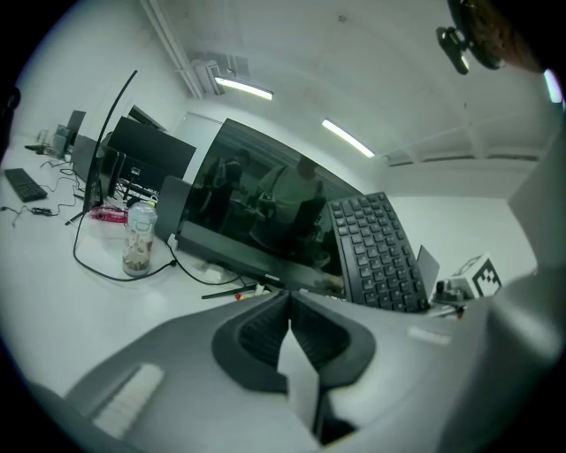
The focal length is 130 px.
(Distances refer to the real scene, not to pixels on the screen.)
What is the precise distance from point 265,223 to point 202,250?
201mm

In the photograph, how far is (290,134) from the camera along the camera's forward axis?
2718 mm

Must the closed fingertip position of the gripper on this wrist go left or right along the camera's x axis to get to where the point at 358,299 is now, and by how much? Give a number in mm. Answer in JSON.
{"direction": "right", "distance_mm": 99}

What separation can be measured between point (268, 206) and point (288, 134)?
3142mm

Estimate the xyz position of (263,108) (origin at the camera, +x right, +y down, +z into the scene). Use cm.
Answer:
(-53.1, -278.5, 251.3)

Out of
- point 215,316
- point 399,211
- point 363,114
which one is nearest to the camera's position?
point 215,316

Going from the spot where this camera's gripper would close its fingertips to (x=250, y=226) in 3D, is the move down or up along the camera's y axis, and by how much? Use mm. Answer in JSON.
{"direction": "up", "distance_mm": 52}

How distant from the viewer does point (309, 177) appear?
0.349 m

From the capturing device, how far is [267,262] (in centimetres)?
37.5

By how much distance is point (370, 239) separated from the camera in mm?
202

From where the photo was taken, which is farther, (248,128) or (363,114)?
(363,114)

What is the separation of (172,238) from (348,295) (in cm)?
58.0

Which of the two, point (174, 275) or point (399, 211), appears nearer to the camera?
point (174, 275)

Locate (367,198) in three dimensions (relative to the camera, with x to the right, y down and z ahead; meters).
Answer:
(0.167, -0.057, 0.246)

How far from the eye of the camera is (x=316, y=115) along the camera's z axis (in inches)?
101.30

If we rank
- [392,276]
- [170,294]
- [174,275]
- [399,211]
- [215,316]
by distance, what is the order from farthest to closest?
[399,211]
[174,275]
[170,294]
[392,276]
[215,316]

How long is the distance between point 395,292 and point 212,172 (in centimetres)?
44.9

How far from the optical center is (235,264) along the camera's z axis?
1.191 ft

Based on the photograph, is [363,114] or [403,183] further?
[403,183]

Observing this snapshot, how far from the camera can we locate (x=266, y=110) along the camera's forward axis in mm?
2534

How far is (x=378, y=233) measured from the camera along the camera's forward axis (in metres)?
0.202

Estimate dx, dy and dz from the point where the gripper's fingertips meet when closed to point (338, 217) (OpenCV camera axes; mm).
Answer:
(92, -71, 133)

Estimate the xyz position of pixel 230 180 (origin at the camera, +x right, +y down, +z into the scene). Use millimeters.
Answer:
(-142, -117, 318)

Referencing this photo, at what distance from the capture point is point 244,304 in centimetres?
7.9

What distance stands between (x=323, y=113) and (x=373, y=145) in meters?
1.451

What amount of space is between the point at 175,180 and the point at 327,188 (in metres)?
0.529

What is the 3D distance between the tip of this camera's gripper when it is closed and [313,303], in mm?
27
